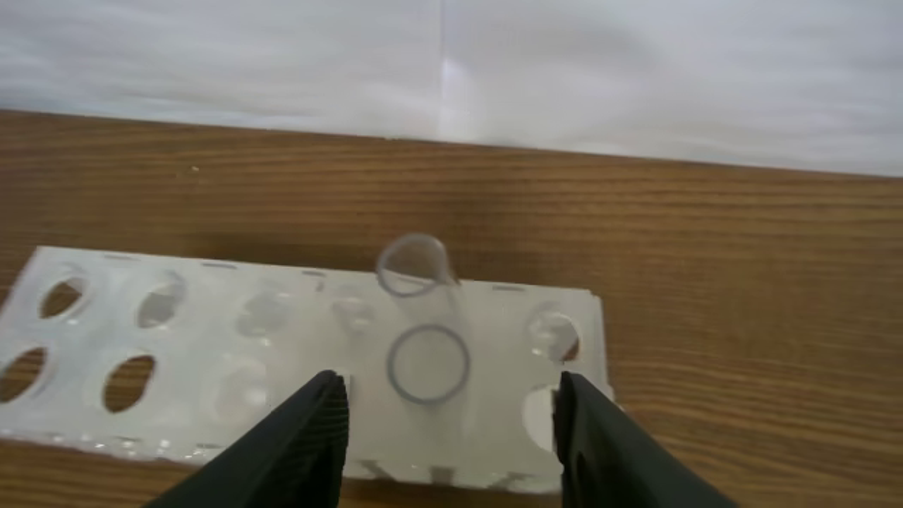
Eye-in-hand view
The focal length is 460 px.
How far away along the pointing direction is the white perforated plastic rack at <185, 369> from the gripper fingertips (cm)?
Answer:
2.6 cm in the pointing direction.
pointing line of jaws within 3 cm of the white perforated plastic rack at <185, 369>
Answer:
Nope.
